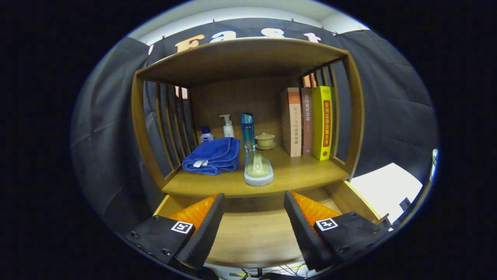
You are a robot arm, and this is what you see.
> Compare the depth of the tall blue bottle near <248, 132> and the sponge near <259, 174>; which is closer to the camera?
The sponge
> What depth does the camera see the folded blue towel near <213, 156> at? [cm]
38.8 centimeters
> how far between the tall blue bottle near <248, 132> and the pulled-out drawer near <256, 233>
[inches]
17.1 inches
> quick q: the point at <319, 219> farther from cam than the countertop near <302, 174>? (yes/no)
No
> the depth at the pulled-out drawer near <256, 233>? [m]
0.263 meters
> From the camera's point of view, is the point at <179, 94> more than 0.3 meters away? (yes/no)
Yes
